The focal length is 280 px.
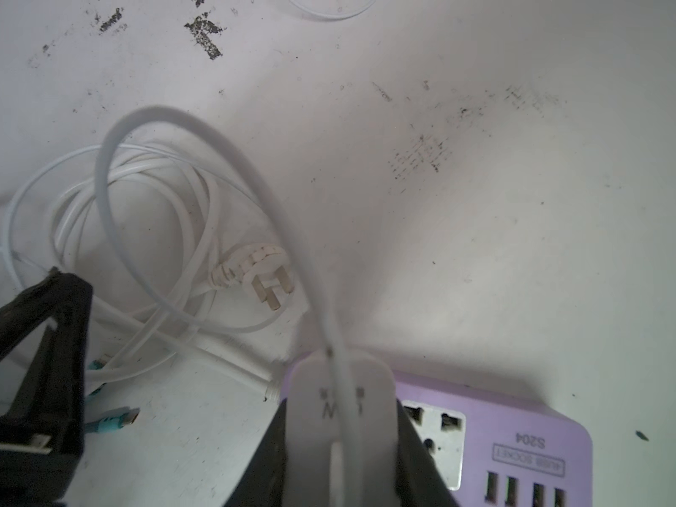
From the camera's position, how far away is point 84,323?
14.8cm

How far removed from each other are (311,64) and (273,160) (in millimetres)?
82

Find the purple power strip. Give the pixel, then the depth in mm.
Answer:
(485, 408), 148 mm

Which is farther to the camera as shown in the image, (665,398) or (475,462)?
(665,398)

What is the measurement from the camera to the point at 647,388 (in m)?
0.168

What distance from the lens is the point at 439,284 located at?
18.8cm

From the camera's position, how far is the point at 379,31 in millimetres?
227

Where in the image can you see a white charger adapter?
(309, 395)

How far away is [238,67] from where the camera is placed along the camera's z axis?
0.232m

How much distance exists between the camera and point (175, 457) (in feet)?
0.603

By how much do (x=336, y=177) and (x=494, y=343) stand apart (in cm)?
14.8

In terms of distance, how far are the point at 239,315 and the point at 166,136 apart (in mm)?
148

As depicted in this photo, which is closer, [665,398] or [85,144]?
[665,398]

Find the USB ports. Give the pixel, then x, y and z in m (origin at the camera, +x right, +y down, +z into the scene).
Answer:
(511, 489), at (0.087, 0.110, 0.142)

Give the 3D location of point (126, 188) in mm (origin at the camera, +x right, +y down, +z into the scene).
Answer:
(-165, -48, 222)

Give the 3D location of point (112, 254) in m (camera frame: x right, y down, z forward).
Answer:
(-0.167, 0.001, 0.213)

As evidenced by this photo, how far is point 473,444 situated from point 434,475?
105mm

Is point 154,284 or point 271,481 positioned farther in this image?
point 154,284

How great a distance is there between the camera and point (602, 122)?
7.77 inches

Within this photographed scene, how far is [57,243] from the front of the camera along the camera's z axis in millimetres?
219
